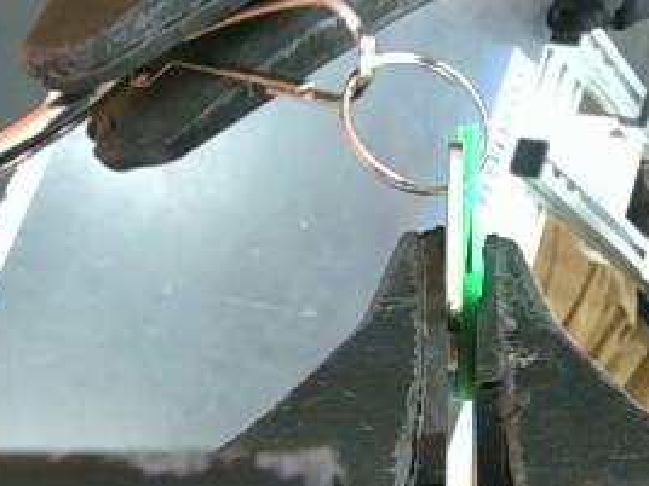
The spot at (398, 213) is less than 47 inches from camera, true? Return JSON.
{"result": true}
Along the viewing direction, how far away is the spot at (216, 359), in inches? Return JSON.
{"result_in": 22.0}
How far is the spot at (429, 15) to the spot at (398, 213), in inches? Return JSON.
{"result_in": 5.0}
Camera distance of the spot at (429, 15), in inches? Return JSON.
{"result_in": 25.5}
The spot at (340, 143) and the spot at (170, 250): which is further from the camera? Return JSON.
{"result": "spot at (340, 143)"}
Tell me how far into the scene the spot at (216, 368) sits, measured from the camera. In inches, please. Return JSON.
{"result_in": 22.0}
